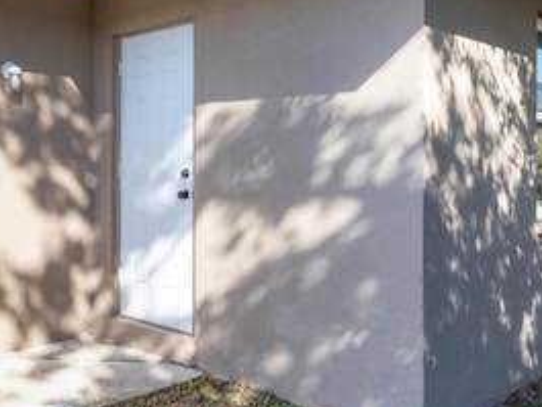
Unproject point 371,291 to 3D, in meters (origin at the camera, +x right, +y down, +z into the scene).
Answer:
(0.51, 0.45, 3.68)

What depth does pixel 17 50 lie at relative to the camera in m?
4.64

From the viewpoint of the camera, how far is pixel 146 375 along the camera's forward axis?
4.44 m

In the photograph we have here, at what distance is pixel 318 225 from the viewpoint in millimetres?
3896

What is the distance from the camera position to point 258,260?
4194 millimetres

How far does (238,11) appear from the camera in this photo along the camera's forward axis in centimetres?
418

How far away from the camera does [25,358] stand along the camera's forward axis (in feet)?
15.3

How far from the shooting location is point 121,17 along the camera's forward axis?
194 inches

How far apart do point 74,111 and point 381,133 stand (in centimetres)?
257

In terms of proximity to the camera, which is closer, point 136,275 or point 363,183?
point 363,183

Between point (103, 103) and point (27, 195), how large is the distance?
92 cm

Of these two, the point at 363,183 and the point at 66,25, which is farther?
the point at 66,25

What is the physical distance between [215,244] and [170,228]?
0.51 m

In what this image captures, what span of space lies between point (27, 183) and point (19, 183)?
0.22ft

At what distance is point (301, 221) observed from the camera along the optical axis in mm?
3971

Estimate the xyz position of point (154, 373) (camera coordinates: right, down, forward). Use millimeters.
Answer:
(-779, 1106, 4485)

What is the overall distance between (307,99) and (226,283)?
4.29ft

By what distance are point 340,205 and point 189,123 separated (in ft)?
4.43

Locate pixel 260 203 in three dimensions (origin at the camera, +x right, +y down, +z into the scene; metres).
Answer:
(-0.08, -0.01, 4.17)

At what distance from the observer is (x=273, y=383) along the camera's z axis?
13.6 feet

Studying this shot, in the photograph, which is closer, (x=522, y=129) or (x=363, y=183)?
(x=363, y=183)
